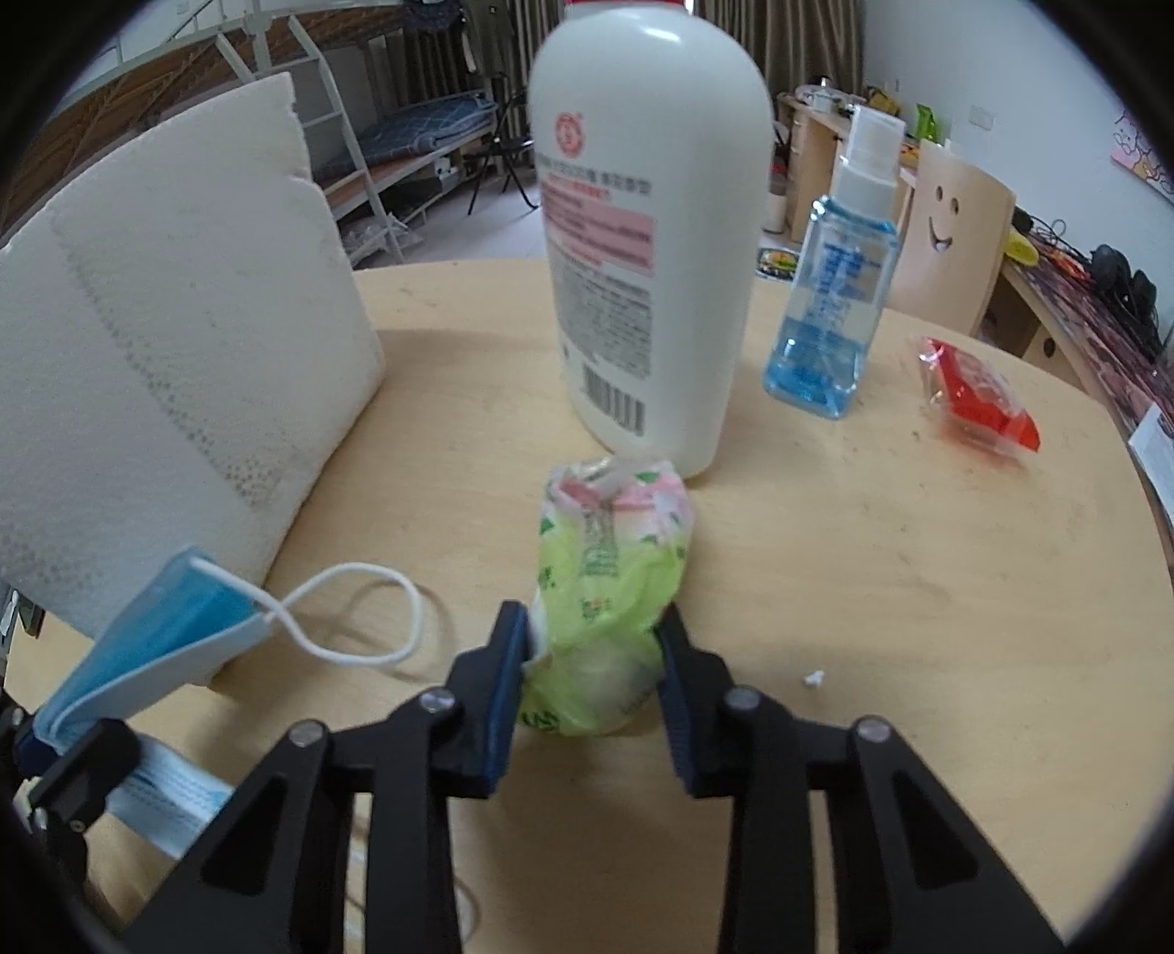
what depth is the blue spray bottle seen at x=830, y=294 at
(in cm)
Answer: 12.9 centimeters
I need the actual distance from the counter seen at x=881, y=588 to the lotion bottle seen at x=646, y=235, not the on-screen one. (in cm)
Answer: 13.0 centimeters
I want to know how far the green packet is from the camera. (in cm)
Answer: 10.1 centimeters
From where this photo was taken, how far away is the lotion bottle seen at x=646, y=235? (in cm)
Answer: 8.3 centimeters
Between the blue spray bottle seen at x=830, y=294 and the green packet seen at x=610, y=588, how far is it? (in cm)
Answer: 12.5 centimeters
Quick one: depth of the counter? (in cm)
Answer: 12.7 centimeters
